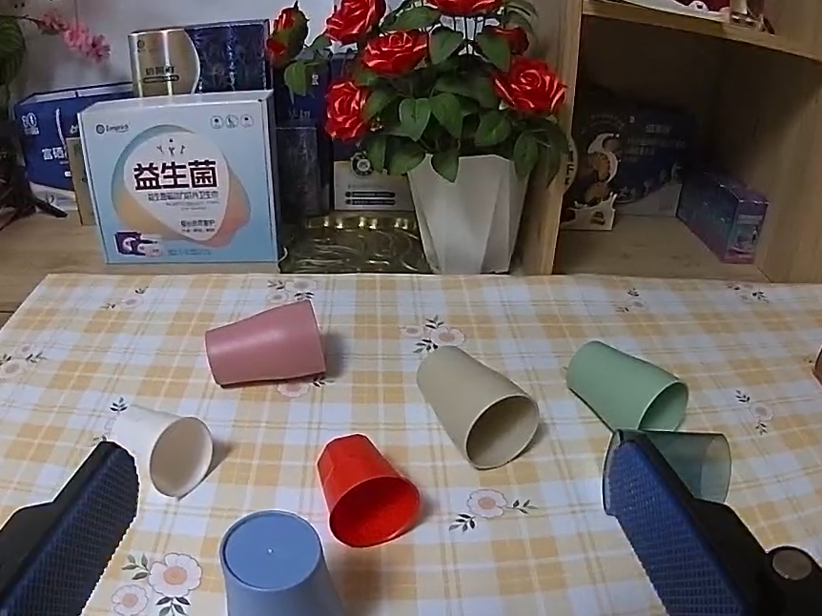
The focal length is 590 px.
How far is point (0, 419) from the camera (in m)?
0.486
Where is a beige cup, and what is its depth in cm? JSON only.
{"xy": [475, 408], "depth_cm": 43.4}
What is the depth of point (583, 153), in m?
0.877
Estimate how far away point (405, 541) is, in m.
0.398
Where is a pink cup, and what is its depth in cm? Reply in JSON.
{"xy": [265, 344], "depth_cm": 52.7}
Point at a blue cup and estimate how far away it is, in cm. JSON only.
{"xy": [281, 597], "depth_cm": 25.8}
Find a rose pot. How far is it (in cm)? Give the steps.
Pixel: (463, 203)
Edge pixels: (419, 221), (521, 211)
Apparent size = √((521 − 419)² + (221 − 211)²) = 102 px
Physical size ≈ 13.4 cm
Distance = focal length × physical size ÷ apparent size = 590 × 13.4 ÷ 102 = 77.5 cm
